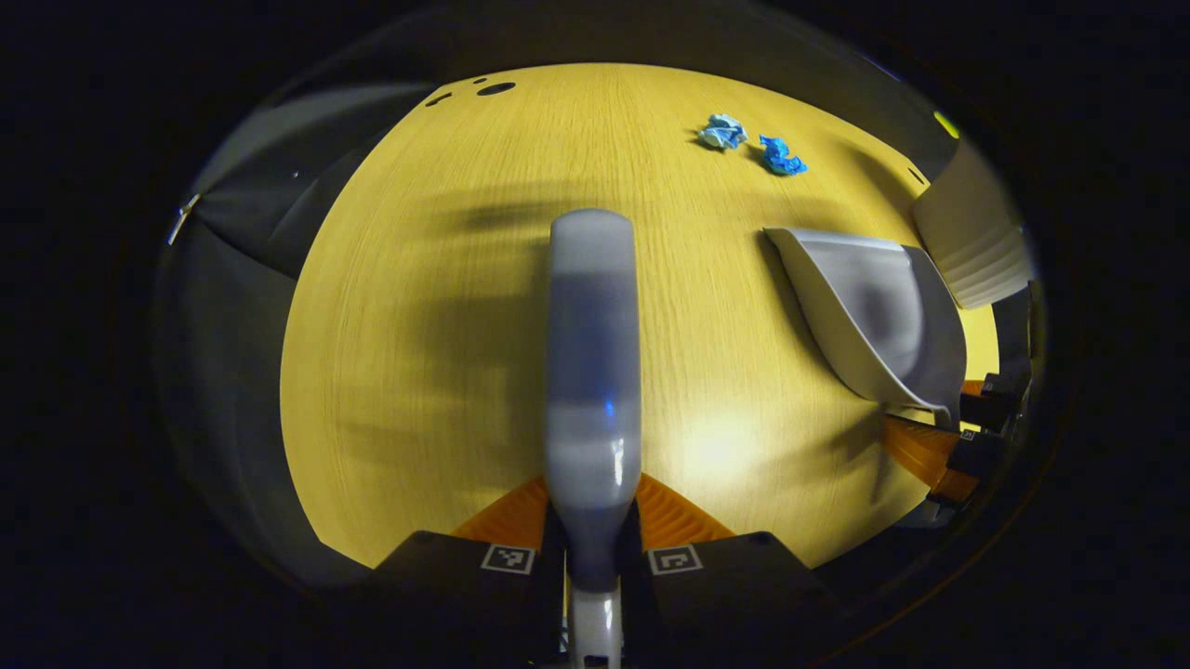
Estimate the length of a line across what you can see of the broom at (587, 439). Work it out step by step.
Real span ≈ 3.6 cm
Edges: (545, 439), (641, 439)
Span in the image = 641 − 545 = 96 px
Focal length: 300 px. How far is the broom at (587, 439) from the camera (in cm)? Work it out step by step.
Depth = focal length × real span / span in the image = 300 × 3.6 / 96 = 11.2 cm
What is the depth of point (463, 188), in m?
0.18
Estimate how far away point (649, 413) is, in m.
0.15
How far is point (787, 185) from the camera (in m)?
0.19
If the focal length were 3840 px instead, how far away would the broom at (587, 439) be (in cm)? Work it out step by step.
Depth = focal length × real span / span in the image = 3840 × 3.6 / 96 = 144.0 cm
